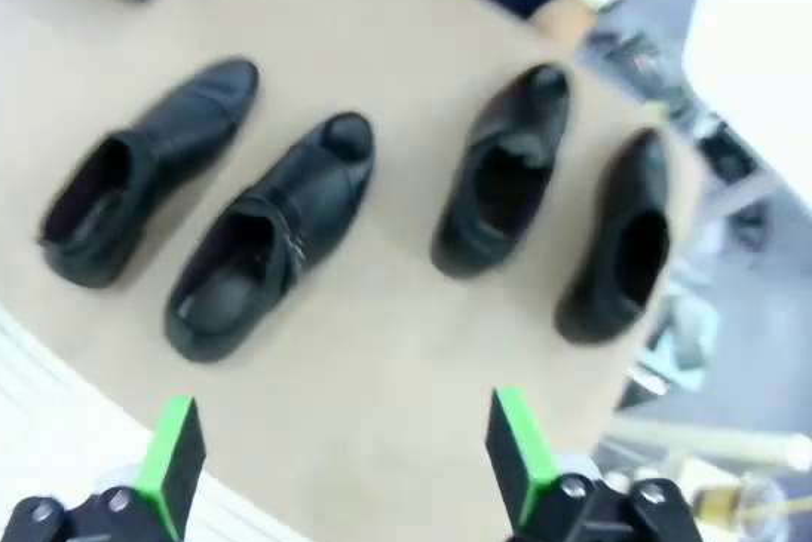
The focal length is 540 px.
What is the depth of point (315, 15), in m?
0.562
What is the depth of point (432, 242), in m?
0.491
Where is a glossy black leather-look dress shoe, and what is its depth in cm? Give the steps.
Position in the image: (506, 167)
Endpoints: (463, 157), (546, 185)
Span in pixels = sqrt((546 - 463)**2 + (185 - 157)**2) = 88 px
Physical span ~ 7.7 cm
Distance = focal length * physical span / span in pixels = 540 * 7.7 / 88 = 47.2 cm
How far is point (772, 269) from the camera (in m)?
1.546
